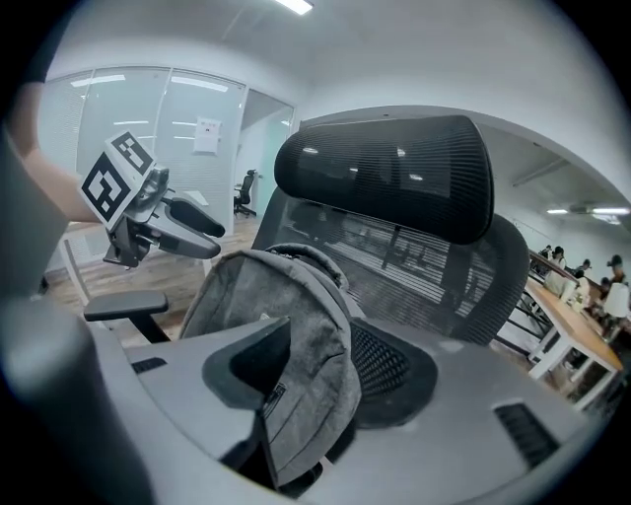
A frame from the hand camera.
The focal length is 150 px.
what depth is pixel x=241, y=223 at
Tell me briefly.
293 centimetres or so.
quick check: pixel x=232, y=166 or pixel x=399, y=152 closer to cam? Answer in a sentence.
Pixel x=399, y=152 is closer.
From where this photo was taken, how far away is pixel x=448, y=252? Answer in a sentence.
I'd say 16 centimetres.
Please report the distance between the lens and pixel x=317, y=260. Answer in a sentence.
I'd say 21 centimetres.
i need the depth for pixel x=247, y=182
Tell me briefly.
Depth: 320 centimetres.
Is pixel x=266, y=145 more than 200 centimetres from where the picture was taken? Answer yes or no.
Yes.
